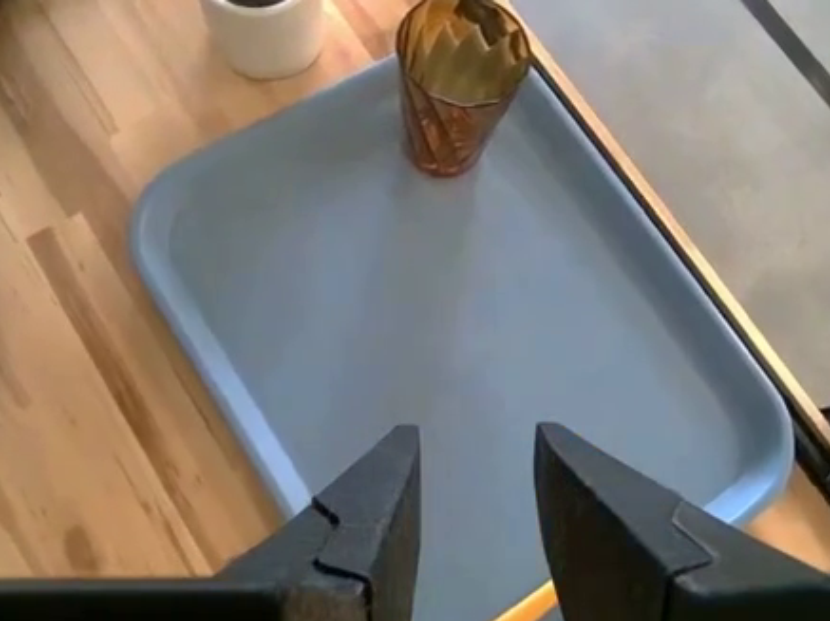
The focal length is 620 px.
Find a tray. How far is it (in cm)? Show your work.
Pixel: (475, 304)
Endpoints: (257, 467), (651, 224)
Span in the image = sqrt((651 - 257)^2 + (467 - 224)^2) = 463 px
Physical span ≈ 35.2 cm
Distance = focal length * physical span / span in the image = 620 * 35.2 / 463 = 47.1 cm
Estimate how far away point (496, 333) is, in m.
0.478
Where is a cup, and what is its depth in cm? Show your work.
Pixel: (462, 38)
Endpoints: (401, 88), (517, 88)
Span in the image = 517 - 401 = 116 px
Physical span ≈ 7.8 cm
Distance = focal length * physical span / span in the image = 620 * 7.8 / 116 = 41.7 cm
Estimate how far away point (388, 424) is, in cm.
45.2
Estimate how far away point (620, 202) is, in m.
0.495
